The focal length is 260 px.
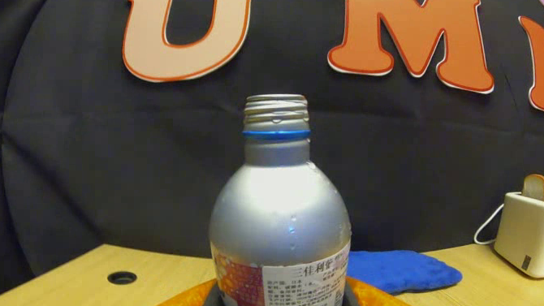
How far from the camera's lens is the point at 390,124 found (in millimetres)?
448

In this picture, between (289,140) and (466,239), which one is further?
(466,239)

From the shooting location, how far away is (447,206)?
1.531 ft

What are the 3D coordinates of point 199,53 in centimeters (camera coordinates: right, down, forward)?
(-13.6, -21.2, 44.3)

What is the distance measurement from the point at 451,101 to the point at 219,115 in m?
0.459

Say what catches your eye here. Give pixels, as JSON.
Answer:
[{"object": "silver water bottle", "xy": [279, 229]}]

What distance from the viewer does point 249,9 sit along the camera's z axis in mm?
429

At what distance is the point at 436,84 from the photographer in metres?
0.422

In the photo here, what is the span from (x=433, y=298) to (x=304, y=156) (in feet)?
1.326

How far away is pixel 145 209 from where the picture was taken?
0.476 m

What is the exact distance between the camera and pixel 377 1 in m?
0.411

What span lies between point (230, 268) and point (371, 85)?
440 mm

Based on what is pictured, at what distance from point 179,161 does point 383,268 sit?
424 millimetres

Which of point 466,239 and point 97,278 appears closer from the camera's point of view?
point 97,278

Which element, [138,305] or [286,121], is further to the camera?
[138,305]

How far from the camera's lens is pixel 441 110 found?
43.3 cm

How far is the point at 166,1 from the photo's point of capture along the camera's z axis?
0.436 m

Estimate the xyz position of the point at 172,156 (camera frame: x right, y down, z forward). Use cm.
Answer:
(-18.8, 0.5, 46.7)
